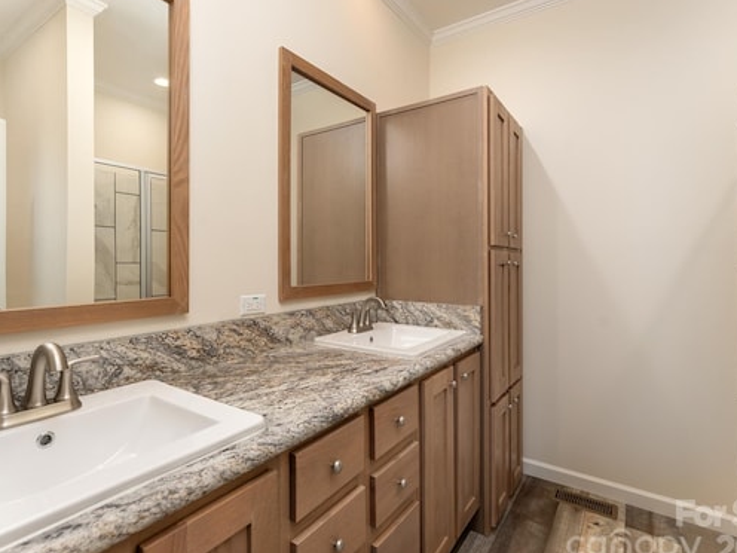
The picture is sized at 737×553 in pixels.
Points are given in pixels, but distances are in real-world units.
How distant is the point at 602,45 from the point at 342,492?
2556mm

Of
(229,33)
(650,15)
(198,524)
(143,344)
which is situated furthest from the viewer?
(650,15)

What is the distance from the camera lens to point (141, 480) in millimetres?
621

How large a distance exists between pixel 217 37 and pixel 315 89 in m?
0.52

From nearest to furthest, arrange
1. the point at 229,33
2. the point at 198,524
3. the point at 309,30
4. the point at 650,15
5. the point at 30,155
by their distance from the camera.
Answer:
the point at 198,524 < the point at 30,155 < the point at 229,33 < the point at 309,30 < the point at 650,15

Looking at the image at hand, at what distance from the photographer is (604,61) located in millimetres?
2214

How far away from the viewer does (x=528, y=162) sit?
242cm

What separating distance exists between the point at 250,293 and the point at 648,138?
2.13 m

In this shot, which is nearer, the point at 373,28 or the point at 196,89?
the point at 196,89

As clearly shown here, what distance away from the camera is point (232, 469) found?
0.71m

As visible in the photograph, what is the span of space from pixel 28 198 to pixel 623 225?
8.24 ft

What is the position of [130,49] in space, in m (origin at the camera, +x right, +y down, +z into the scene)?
(-0.70, -0.66, 1.13)

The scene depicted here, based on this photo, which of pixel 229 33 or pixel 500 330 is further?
pixel 500 330

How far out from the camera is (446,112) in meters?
1.94

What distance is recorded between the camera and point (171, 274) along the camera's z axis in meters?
1.23

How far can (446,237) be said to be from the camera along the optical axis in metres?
1.96

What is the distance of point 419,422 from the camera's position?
1.39m

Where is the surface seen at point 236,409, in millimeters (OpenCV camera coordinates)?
(-297, 299, 893)

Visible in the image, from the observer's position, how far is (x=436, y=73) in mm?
2739

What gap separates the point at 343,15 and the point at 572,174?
4.93 ft

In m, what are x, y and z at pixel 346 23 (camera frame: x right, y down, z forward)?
(-0.11, -1.27, 1.97)

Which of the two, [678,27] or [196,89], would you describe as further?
[678,27]

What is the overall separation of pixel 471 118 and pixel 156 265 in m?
1.49
